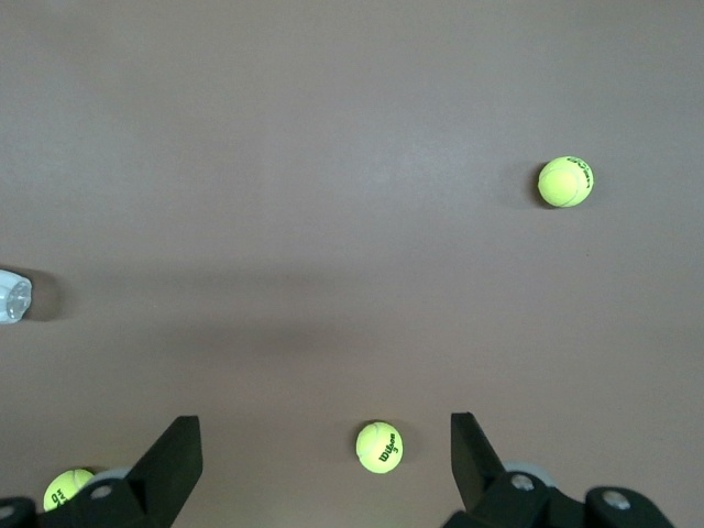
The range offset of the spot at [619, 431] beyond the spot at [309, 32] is three inches.
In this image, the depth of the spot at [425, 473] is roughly twenty-six inches.
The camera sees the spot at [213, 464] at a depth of twenty-six inches.
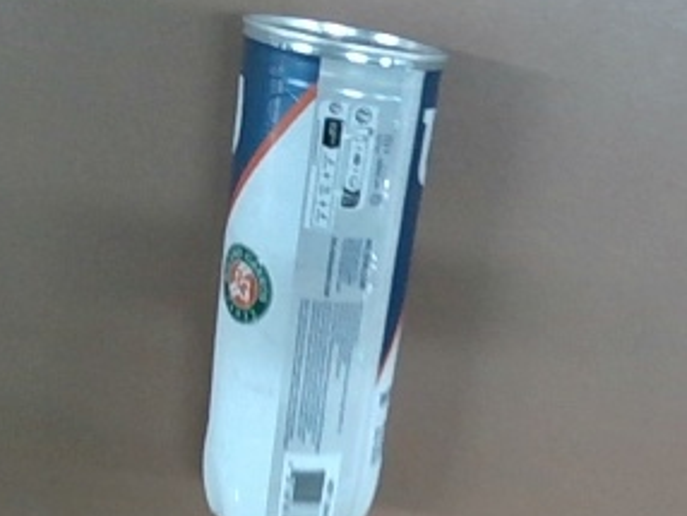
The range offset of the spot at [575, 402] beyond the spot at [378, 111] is three inches.
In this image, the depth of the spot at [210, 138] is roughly sixteen inches.
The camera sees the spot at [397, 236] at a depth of fourteen inches.
